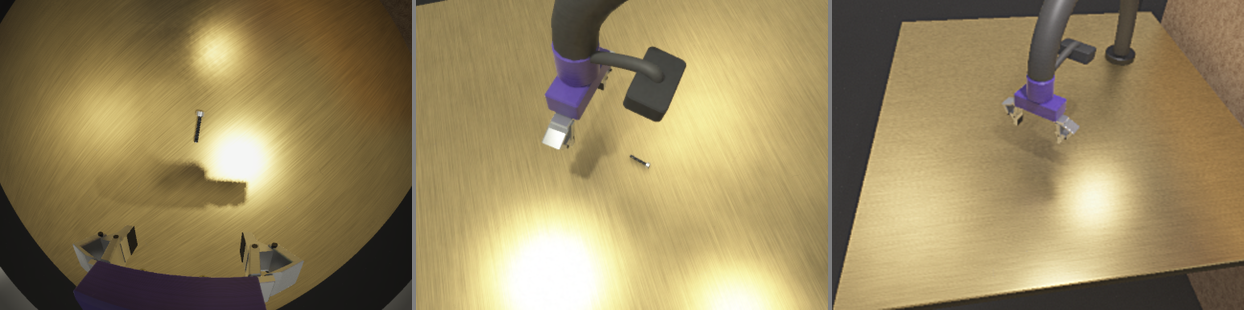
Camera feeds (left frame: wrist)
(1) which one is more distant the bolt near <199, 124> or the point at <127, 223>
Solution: The point at <127, 223>, I'd say.
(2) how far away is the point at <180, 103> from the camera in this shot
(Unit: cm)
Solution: It's about 19.4 cm away.
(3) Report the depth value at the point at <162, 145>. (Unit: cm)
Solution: It's 20.2 cm away.
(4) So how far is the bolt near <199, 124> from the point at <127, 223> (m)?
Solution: Roughly 0.163 m in a straight line.
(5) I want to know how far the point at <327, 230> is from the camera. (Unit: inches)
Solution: Approximately 8.6 in.
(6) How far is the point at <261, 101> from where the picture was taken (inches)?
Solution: Somewhere near 7.5 in.
